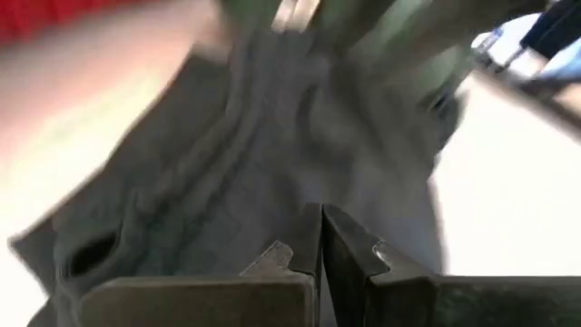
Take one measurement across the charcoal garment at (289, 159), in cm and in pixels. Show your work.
Actual size ≈ 35.6 cm
Edge pixels: (78, 192), (439, 136)
Size in pixels = √((439 - 78)² + (192 - 136)²) = 365 px
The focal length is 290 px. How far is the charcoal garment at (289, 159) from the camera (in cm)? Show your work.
Depth = focal length · actual size / size in pixels = 290 · 35.6 / 365 = 28.3 cm
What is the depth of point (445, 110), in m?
0.36
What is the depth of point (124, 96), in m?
0.28
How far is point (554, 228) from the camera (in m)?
0.35
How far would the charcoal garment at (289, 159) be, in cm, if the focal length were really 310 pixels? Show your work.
Depth = focal length · actual size / size in pixels = 310 · 35.6 / 365 = 30.2 cm
